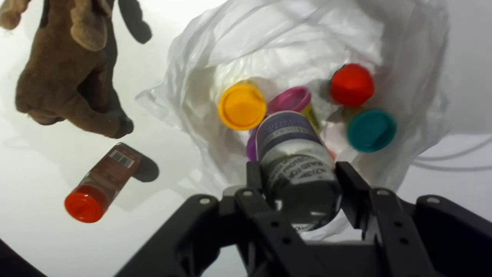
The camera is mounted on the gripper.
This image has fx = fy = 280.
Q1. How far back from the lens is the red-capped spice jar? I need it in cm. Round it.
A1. Looks like 33 centimeters.

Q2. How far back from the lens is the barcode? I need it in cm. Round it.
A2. Looks like 37 centimeters.

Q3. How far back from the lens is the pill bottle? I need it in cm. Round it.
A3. Looks like 15 centimeters.

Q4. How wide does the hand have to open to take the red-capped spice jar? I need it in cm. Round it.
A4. 4 centimeters, roughly.

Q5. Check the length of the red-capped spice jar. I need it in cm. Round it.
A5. Best guess, 11 centimeters.

